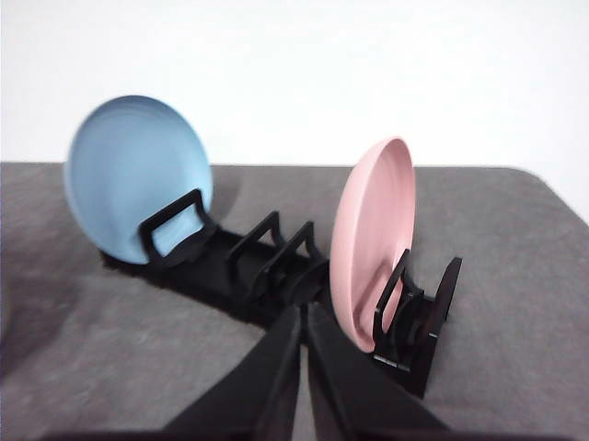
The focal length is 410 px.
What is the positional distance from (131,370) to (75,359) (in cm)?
5.8

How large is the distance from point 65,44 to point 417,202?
24.52 inches

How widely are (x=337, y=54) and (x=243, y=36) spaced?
154 mm

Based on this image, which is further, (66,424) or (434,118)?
(434,118)

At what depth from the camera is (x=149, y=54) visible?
685 millimetres

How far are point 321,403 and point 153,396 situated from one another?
0.33 meters

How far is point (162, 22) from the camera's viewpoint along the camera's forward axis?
25.95 inches

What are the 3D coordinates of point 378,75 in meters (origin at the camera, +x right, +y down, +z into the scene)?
(0.127, -0.241, 0.700)

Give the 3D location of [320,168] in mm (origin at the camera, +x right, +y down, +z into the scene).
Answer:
(34, -95, 773)

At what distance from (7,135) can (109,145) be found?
419 mm

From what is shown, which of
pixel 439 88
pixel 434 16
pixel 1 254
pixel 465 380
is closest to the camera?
pixel 465 380

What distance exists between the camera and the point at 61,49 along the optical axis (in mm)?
679

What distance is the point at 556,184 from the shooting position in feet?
2.64

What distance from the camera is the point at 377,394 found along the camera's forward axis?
7.6cm

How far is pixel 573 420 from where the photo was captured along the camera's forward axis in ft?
1.19

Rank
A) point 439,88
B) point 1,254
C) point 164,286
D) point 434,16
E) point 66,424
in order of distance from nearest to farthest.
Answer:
point 66,424 → point 164,286 → point 1,254 → point 434,16 → point 439,88

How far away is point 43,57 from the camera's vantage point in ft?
2.25

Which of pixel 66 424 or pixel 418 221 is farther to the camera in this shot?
pixel 418 221

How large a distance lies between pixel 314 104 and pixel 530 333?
48.3 cm

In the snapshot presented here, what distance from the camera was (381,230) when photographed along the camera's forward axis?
17.63 inches

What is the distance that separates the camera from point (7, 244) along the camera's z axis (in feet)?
1.82

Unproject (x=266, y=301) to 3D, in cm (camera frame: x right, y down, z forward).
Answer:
(-3.9, 8.9, 44.8)

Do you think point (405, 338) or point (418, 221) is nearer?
point (405, 338)
